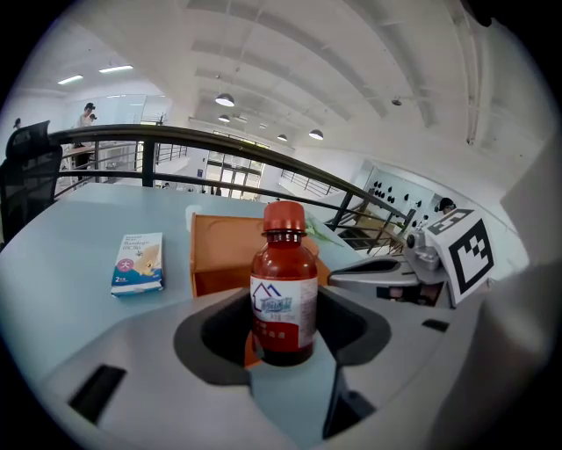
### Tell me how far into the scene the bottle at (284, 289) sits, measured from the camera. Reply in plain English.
The distance between the camera and the bottle at (284, 289) comes out to 6.8 cm.

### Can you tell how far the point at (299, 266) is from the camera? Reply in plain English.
Measured from the camera, the point at (299, 266) is 7.4 cm away.

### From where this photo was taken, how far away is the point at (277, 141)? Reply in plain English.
Measured from the camera, the point at (277, 141) is 542.9 cm away.

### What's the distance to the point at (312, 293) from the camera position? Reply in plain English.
The point at (312, 293) has a depth from the camera of 7.4 cm.

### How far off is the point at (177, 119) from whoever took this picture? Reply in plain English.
Relative to the camera, the point at (177, 119) sits at a depth of 270.1 cm.

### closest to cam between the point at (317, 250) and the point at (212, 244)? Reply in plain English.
Between the point at (317, 250) and the point at (212, 244), the one closer to the camera is the point at (212, 244).

